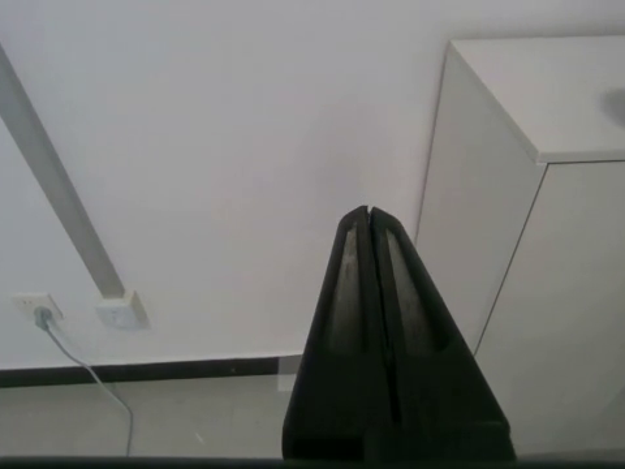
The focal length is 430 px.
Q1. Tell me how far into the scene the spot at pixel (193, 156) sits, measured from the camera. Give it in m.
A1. around 0.608m

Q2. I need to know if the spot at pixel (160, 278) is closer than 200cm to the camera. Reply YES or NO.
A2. YES

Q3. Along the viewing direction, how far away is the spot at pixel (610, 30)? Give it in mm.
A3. around 502mm

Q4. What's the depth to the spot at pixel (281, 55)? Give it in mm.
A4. around 520mm

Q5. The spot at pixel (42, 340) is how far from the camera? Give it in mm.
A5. around 895mm

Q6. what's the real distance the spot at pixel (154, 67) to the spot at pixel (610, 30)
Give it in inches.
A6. around 21.8in

